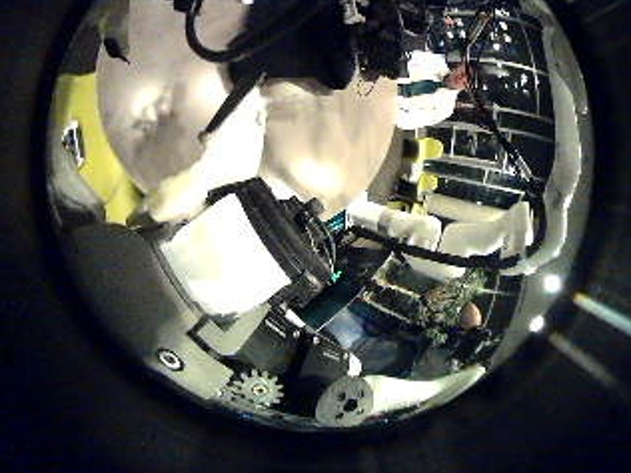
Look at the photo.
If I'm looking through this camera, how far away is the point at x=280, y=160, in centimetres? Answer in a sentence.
The point at x=280, y=160 is at a depth of 23.5 centimetres.
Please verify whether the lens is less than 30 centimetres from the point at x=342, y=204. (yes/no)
no
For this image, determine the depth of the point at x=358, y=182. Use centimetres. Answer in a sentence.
Measured from the camera, the point at x=358, y=182 is 43.3 centimetres away.
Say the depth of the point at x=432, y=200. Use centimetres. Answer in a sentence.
The distance from the camera to the point at x=432, y=200 is 318.0 centimetres.
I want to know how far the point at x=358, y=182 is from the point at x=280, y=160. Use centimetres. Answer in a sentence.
A straight line from the point at x=358, y=182 to the point at x=280, y=160 would be 28.0 centimetres long.
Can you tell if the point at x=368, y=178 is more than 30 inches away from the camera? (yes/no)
no
